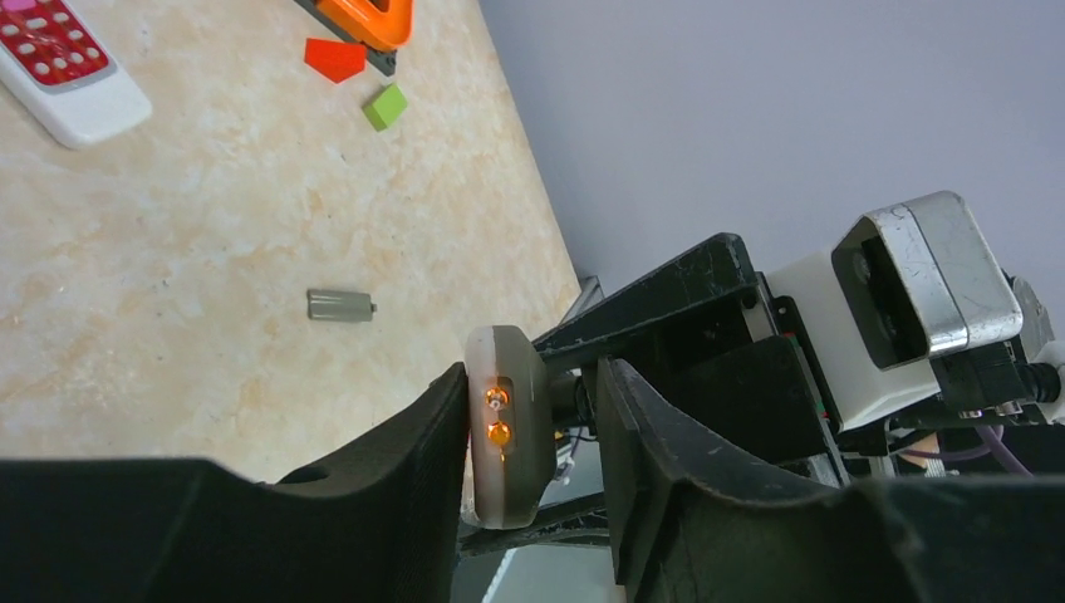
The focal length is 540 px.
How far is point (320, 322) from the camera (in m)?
0.42
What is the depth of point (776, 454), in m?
0.18
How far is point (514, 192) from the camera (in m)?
0.74
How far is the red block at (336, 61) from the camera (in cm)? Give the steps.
Actual span ≈ 4.9 cm
Edge pixels: (304, 58), (364, 64)
Span in pixels = √((364 - 304)² + (64 - 58)²) = 60 px
Distance = focal length × actual span / span in pixels = 540 × 4.9 / 60 = 44.1 cm
